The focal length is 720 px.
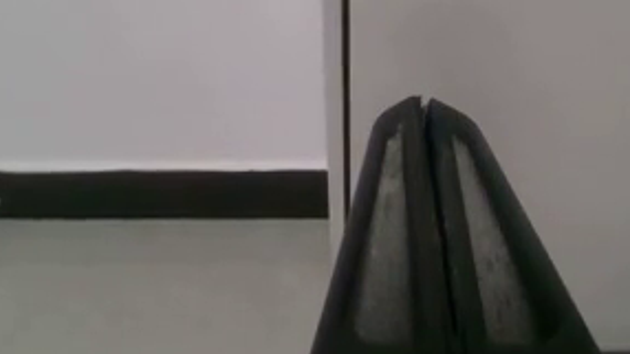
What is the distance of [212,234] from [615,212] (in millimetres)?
490

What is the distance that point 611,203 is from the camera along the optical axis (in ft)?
1.43

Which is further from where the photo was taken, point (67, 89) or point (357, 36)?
point (67, 89)

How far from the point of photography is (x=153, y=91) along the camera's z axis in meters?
0.73

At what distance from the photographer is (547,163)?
41.2 centimetres

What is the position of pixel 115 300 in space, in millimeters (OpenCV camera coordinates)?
(-207, 128, 773)

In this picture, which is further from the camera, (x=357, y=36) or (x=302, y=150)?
(x=302, y=150)

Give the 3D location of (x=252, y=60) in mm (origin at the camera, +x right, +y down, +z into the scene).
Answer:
(-60, -114, 704)

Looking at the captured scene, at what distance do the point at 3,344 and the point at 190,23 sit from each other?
373 mm

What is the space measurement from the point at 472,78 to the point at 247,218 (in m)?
0.50

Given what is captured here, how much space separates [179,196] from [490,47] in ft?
1.72

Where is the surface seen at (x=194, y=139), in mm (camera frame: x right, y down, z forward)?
(-126, -40, 775)

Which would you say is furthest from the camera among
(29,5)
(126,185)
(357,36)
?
(126,185)

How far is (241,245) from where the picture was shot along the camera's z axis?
81.3cm

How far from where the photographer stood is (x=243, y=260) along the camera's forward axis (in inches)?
31.46

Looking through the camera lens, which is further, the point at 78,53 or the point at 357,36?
the point at 78,53

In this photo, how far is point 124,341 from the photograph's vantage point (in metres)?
0.74

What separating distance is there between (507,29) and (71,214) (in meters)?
0.62

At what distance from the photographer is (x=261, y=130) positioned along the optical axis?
76.3cm

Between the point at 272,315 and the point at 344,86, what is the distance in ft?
1.41

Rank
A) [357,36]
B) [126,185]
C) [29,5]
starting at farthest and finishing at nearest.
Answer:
[126,185] → [29,5] → [357,36]

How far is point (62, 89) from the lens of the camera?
0.74 meters

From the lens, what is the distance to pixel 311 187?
0.80 meters
